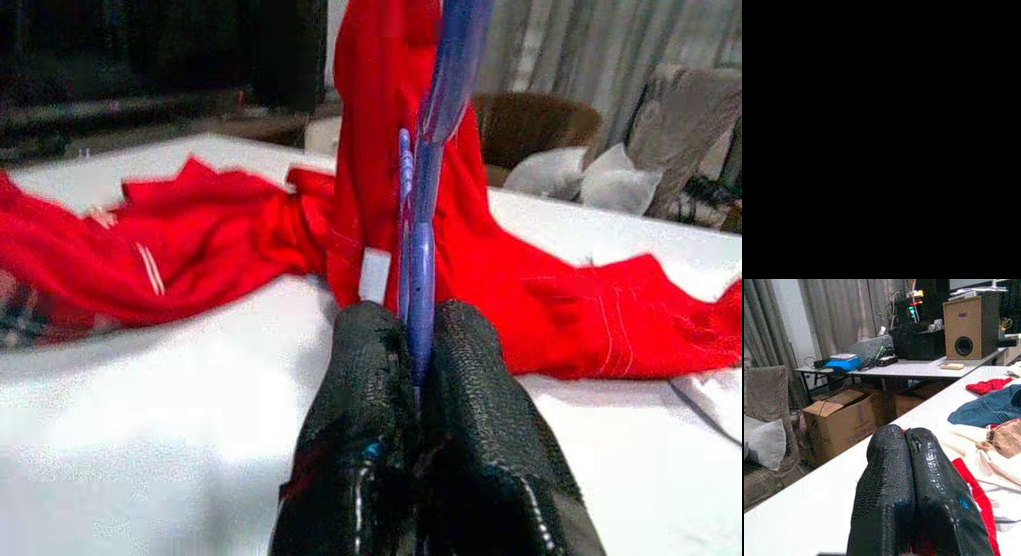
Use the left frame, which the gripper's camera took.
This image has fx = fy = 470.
Question: Tell me which of the point at (294, 199) and the point at (219, 490) sits nearer to the lens.
(A) the point at (219, 490)
(B) the point at (294, 199)
Answer: (A)

Question: Which is nearer to us in this shot, the point at (356, 111) or the point at (612, 454)?
(A) the point at (356, 111)
(B) the point at (612, 454)
Answer: (B)

Question: What's the camera depth reading for the point at (733, 303)?
(A) 107.7 cm
(B) 33.2 cm
(C) 49.2 cm
(D) 72.8 cm
Answer: (B)

Question: If you measured from the camera, would the point at (684, 499) or the point at (144, 202) be closer?
(A) the point at (684, 499)
(B) the point at (144, 202)
Answer: (A)

Question: Please determine how far apart the point at (144, 202) and the point at (684, 499) are.
(A) 77.1 cm
(B) 42.4 cm
Answer: (B)

